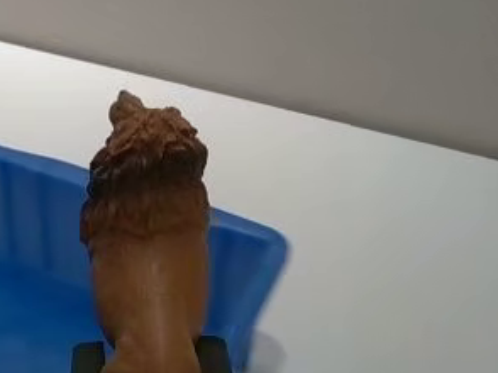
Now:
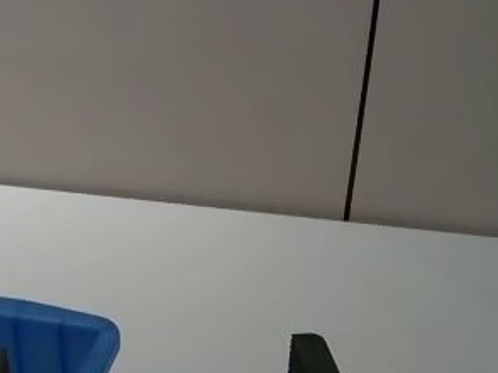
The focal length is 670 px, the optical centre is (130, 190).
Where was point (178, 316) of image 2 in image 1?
[322, 235]
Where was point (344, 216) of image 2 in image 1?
out of view
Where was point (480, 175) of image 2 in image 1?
out of view
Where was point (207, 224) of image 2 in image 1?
[356, 144]
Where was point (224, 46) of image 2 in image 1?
out of view
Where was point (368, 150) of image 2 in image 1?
out of view
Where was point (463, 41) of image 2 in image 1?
out of view
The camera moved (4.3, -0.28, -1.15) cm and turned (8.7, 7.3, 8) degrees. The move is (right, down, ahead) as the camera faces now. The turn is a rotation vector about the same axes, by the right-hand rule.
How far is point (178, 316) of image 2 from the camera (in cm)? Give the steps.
Same point in image 1: (322, 235)
Lens distortion: small
Corrected for the turn = (322, 235) rotated by (-8.7, -7.3, -8) degrees = (247, 315)
Parallax in x = 247 - 178 = 69 px
Pixels from centre = 247 - 130 = 117 px
Depth = (focal length × move right - pixels from centre × move ahead) / parallax = (670 × 4.3 - 117 × (-1.15)) / 69 = (2881 - (-134.55)) / 69 = 3015.55 / 69 = 43.7 cm
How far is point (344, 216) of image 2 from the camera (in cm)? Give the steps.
Same point in image 1: out of view, so can't triangulate
Depth ≈ 54.8 cm
